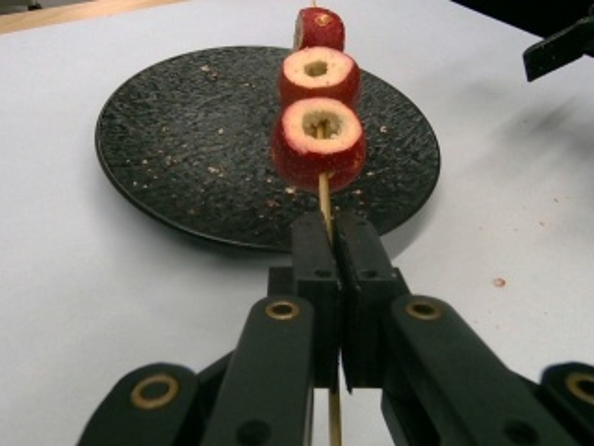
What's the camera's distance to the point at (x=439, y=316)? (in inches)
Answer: Close to 2.7 in.
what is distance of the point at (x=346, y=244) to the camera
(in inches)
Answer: I'd estimate 3.6 in.
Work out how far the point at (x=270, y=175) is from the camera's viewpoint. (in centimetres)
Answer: It's roughly 23.6 cm from the lens.
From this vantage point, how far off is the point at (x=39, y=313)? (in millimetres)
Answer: Roughly 171 mm from the viewpoint.
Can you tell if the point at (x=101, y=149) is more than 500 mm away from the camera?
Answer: no
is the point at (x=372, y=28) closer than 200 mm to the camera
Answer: no
